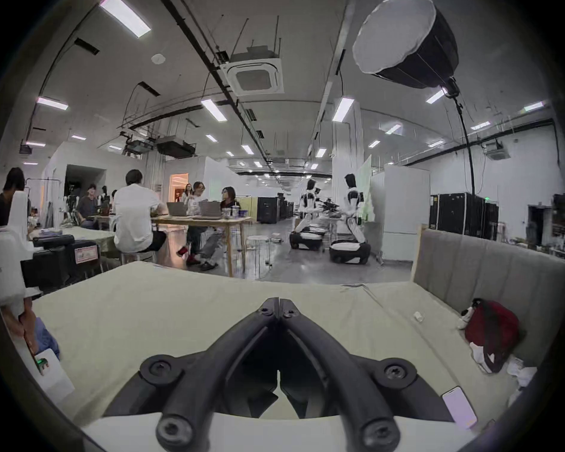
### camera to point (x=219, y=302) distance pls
2.2 ft

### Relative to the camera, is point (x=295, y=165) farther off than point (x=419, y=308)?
yes

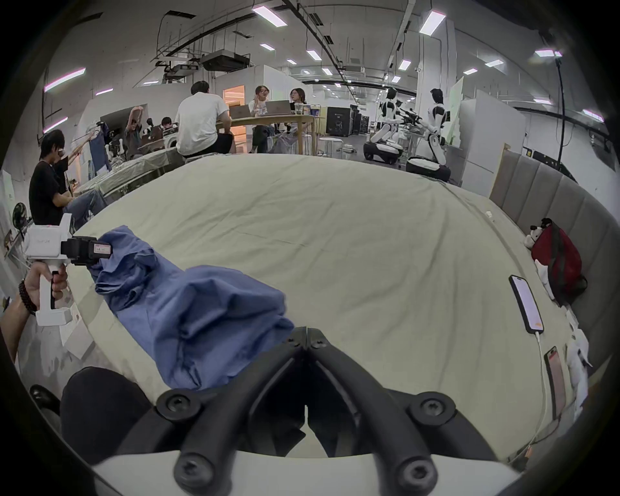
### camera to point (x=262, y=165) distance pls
2.6 ft

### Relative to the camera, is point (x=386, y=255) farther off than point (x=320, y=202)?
no

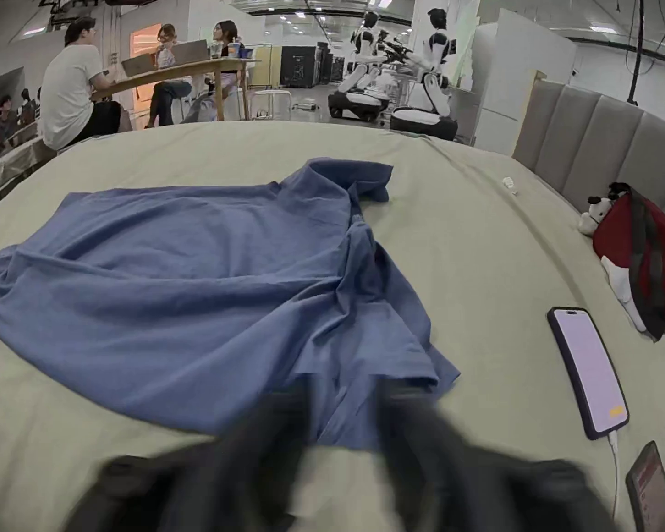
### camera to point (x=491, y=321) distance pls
0.7 ft

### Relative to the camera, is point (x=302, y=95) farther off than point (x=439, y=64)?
yes

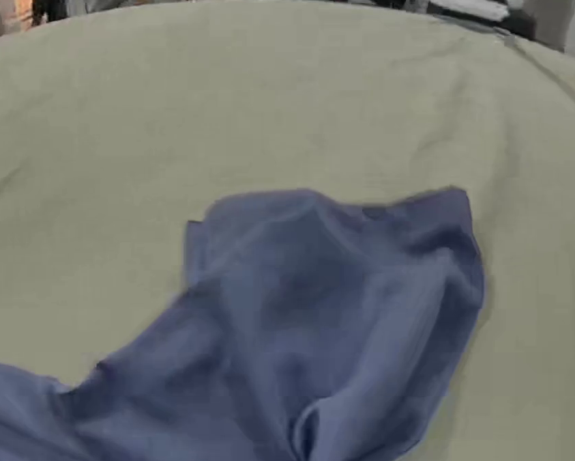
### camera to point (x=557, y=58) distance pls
1.9 ft

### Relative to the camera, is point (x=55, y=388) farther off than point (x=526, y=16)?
no

